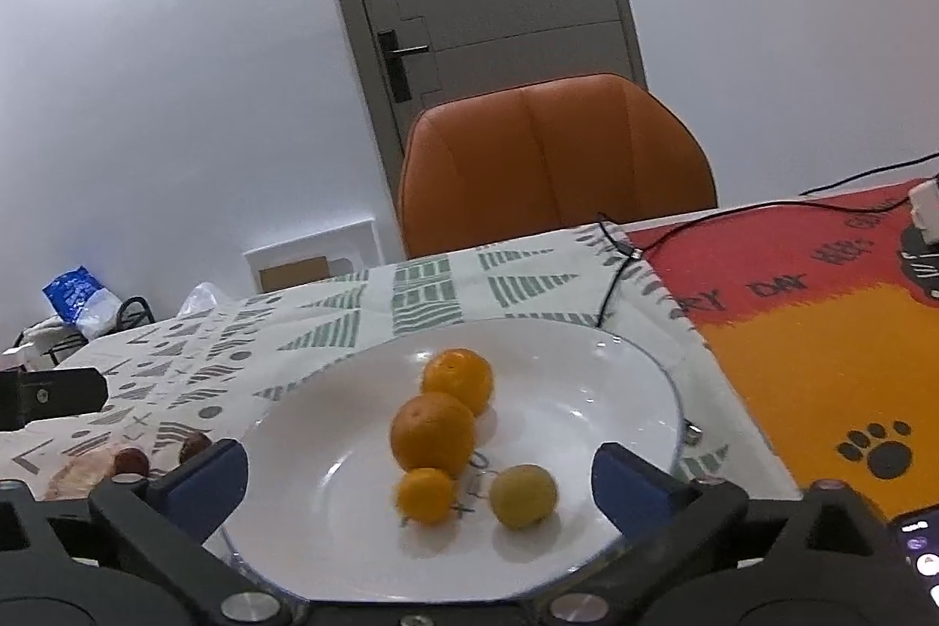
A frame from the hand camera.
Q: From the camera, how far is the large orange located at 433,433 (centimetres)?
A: approximately 24.6 cm
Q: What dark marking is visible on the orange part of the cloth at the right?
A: It bears a dark paw print.
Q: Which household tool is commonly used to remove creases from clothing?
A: An iron
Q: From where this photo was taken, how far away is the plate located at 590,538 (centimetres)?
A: approximately 19.5 cm
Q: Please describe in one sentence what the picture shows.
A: Several round fruits rest on a white plate on a cloth-covered table, with a gripper in the foreground and a brown chair and a grey door behind.
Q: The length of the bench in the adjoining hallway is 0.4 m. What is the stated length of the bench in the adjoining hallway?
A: 0.4 m
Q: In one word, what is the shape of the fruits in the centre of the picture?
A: Round
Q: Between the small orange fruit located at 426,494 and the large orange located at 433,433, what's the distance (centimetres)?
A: approximately 3.0 cm
